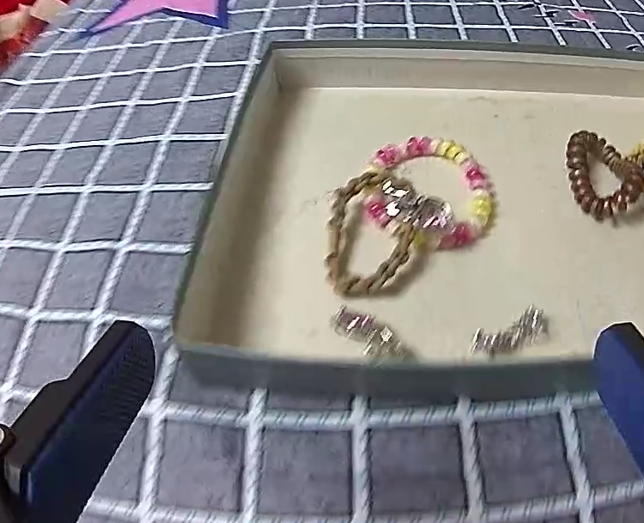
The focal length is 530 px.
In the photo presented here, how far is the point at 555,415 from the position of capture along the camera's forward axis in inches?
7.22

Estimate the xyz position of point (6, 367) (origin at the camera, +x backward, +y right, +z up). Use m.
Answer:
(-0.215, -0.148, -0.055)

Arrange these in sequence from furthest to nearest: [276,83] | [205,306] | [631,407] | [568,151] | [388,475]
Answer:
[276,83], [568,151], [205,306], [388,475], [631,407]

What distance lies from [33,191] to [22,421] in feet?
0.837

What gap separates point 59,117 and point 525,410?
13.48 inches

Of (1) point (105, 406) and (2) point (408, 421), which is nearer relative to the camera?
(1) point (105, 406)

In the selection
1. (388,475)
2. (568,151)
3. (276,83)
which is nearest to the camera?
(388,475)

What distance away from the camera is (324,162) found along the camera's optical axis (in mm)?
280

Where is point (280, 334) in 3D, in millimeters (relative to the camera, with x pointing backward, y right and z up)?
(-217, -17, -30)

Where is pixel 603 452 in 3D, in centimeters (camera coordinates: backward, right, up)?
(-17.1, 10.2, -7.6)

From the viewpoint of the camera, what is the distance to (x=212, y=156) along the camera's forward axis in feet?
0.966

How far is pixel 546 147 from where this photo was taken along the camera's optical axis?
0.894 feet

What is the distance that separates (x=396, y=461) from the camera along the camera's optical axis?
0.181 m

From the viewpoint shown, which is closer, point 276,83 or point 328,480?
point 328,480

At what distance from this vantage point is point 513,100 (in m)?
0.302

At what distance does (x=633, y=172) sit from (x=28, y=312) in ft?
0.998

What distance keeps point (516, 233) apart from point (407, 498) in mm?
132

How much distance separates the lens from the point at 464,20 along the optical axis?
37.6 centimetres

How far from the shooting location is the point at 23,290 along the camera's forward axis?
242 mm

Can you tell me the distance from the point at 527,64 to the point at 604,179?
0.306 feet

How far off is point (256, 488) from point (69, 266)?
0.147 metres

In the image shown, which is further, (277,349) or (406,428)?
(277,349)

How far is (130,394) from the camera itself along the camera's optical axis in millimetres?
101
